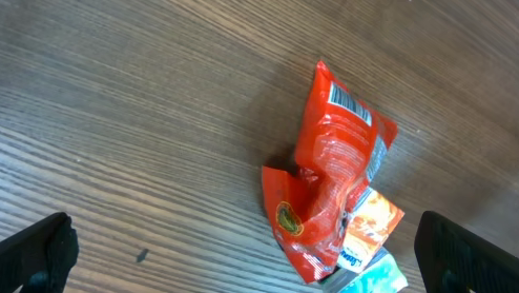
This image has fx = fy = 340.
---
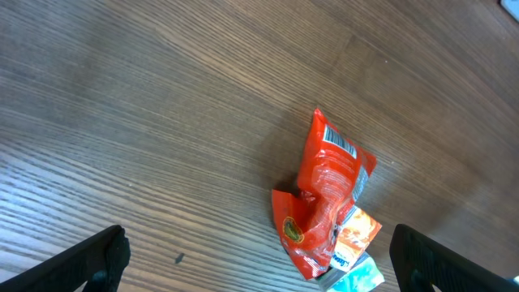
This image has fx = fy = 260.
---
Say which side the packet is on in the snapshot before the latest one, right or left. Right
